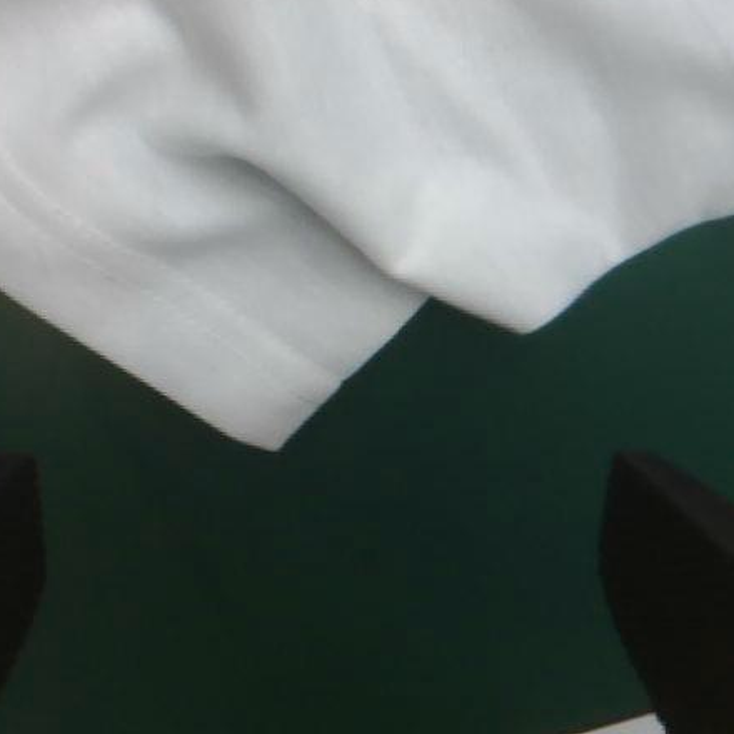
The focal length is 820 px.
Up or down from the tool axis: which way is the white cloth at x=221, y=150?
up
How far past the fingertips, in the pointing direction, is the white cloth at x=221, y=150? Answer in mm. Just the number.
46
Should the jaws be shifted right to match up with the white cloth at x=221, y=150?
nope
